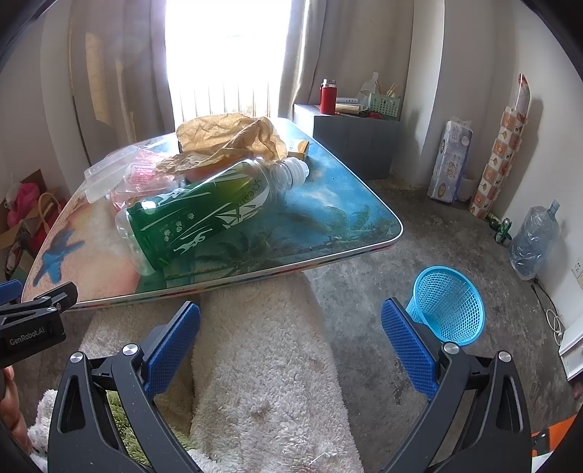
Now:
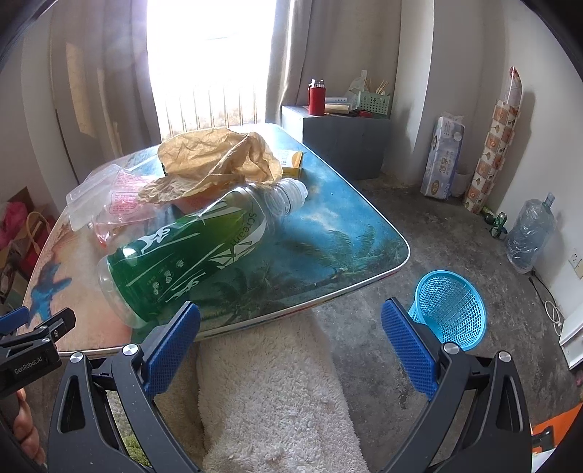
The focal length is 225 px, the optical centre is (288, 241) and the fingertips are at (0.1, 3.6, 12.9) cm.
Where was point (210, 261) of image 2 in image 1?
[217, 218]
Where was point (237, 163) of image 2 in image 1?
[247, 142]
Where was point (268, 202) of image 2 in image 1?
[273, 176]
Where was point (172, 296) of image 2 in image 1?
[180, 247]
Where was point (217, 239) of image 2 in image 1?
[225, 199]
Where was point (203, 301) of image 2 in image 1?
[207, 257]
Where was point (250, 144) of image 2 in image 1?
[260, 127]
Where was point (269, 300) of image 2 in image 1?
[267, 258]
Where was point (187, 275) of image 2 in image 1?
[196, 228]
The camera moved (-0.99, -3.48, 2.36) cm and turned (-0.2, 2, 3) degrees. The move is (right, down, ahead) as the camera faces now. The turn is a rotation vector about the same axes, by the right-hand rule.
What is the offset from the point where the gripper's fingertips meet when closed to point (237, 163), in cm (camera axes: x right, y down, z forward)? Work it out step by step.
In image 1: (247, 142)
Lens distortion: too large to triangulate
Depth by eye ≈ 21.0 cm
Right of the camera ≈ -5.0 cm
Down from the camera ≈ -7.7 cm
From the fingertips = (right, down, depth) - fingertips = (-5.0, -7.7, 21.0) - (0.1, 3.6, 12.9) = (-5.1, -11.3, 8.1) cm
If I closed now, would that point be between the fingertips? no
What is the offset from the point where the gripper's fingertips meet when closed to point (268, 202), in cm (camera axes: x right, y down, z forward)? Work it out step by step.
In image 1: (273, 176)
Lens distortion: too large to triangulate
Depth by eye ≈ 20.6 cm
Right of the camera = (x - centre x) · depth / focal length = (268 - 288) · 20.6 / 225 = -1.8 cm
Down from the camera = (y - centre y) · depth / focal length = (202 - 241) · 20.6 / 225 = -3.6 cm
From the fingertips = (right, down, depth) - fingertips = (-1.8, -3.6, 20.6) - (0.1, 3.6, 12.9) = (-1.9, -7.2, 7.7) cm
If I closed now, would that point be between the fingertips? no
